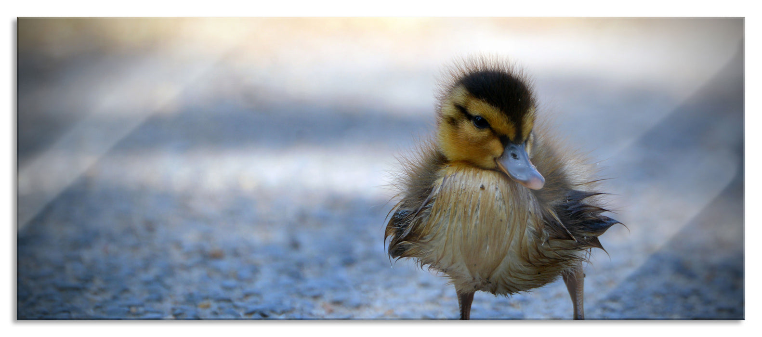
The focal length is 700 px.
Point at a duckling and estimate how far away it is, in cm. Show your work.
Position in the image: (497, 193)
Edges: (455, 65), (574, 318)
Span in pixels = sqrt((574 - 455)^2 + (318 - 65)^2) = 280 px
True span ≈ 10.5 cm
Depth = focal length * true span / span in pixels = 700 * 10.5 / 280 = 26.2 cm
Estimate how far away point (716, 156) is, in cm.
37.9
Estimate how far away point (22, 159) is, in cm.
37.9
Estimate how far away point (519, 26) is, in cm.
36.6
